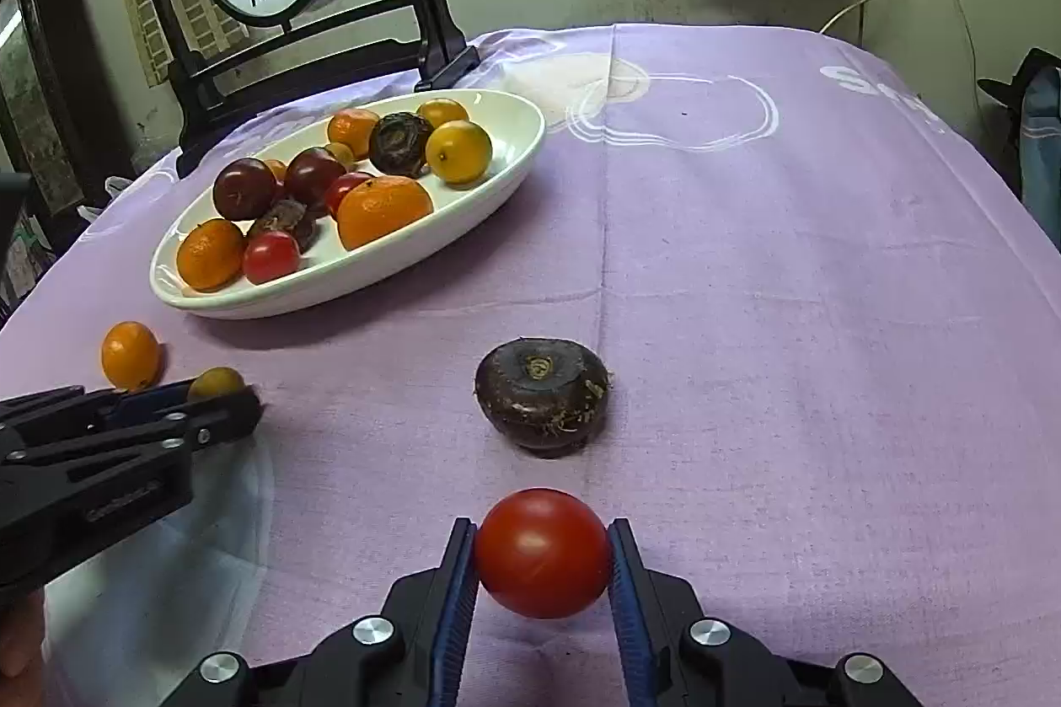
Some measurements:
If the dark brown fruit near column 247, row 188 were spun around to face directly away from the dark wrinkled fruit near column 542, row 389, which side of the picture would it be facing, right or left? left
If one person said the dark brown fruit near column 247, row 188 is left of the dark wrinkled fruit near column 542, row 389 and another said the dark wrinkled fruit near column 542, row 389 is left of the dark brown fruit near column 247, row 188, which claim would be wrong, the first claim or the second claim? the second claim
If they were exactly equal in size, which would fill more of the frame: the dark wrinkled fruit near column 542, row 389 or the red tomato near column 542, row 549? the red tomato
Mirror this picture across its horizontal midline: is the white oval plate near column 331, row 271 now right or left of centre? left
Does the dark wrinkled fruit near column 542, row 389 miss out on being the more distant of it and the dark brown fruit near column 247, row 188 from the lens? yes
